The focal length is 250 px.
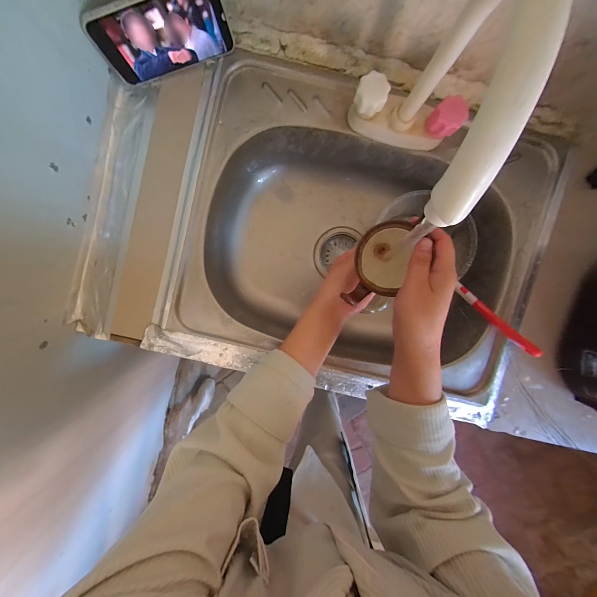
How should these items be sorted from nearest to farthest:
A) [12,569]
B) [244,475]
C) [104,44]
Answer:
1. [244,475]
2. [104,44]
3. [12,569]

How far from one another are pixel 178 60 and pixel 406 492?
1.904 ft

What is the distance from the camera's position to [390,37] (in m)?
0.306

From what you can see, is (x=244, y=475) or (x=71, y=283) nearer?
(x=244, y=475)

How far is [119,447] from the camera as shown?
0.587 meters

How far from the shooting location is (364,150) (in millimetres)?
390

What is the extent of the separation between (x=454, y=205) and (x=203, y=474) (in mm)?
286

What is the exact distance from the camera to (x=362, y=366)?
1.260 ft

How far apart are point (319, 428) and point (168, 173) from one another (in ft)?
1.938

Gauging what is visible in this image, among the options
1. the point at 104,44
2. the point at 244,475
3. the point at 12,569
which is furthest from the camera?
the point at 12,569

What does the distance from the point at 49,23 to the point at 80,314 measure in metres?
0.332

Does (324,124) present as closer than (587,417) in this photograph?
Yes

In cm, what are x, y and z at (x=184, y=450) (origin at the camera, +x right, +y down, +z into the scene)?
(-11.8, 15.6, 25.9)

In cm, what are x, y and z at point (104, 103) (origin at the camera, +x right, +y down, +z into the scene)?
(-25.8, -25.9, 33.4)

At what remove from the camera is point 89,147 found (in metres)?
0.330

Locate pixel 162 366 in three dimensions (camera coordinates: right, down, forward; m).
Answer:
(-0.386, 0.193, 0.716)

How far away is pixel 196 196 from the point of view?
1.174 feet

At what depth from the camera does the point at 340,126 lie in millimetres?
361

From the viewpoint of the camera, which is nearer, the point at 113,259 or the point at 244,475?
the point at 244,475

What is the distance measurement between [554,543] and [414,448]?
5.575ft

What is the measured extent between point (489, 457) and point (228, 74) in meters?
1.603

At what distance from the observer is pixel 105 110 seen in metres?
0.338

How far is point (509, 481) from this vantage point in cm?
113.4
